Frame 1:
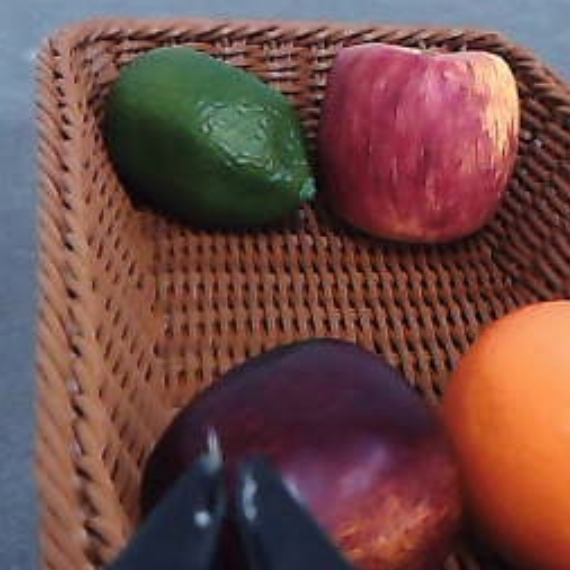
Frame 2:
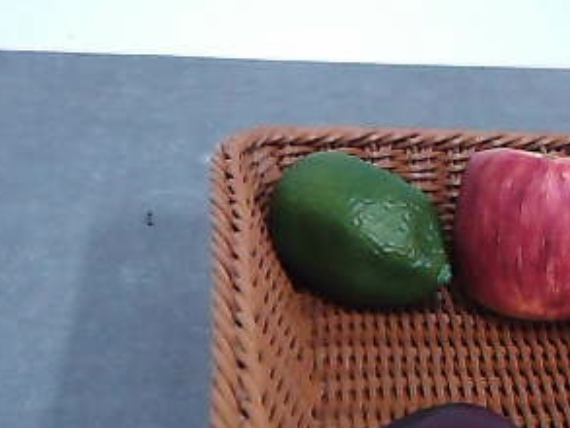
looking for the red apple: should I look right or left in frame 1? right
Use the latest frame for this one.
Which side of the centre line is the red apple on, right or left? right
